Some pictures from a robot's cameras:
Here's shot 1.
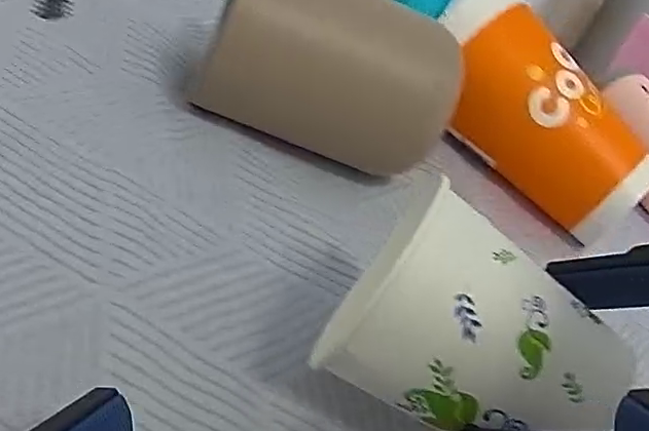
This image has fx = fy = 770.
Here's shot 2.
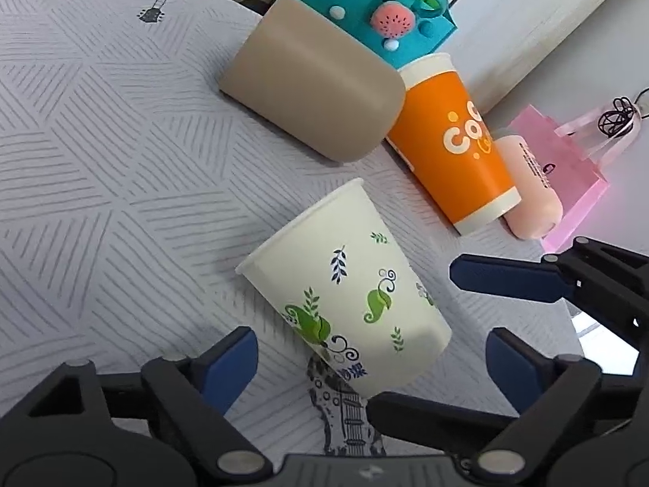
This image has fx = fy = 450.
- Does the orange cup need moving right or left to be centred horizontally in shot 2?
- left
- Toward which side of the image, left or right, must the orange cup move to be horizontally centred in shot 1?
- left
